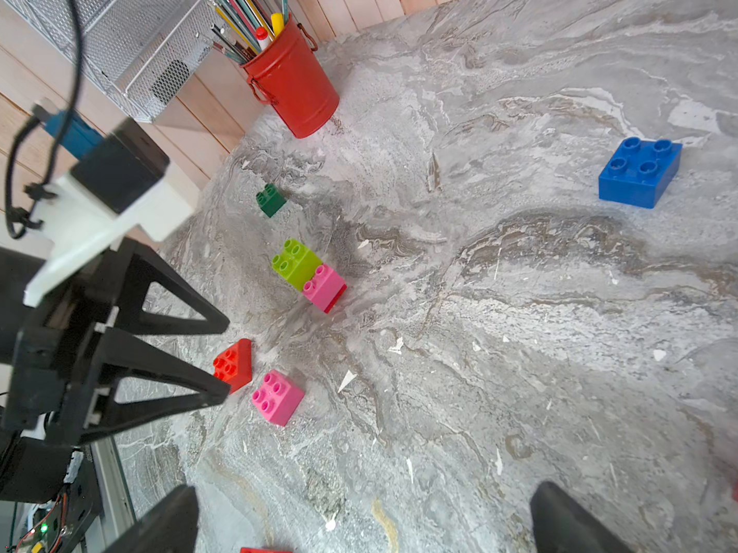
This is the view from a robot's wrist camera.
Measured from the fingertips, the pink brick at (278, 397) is 212 mm away.
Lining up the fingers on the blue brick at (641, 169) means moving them 167 mm to the right and 63 mm up.
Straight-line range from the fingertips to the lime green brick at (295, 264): 228 mm.
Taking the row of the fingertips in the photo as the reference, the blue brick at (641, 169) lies above it.
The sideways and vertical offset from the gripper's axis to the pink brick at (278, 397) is 77 mm to the left and 107 mm down.
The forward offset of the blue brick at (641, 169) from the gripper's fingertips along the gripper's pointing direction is 165 mm.
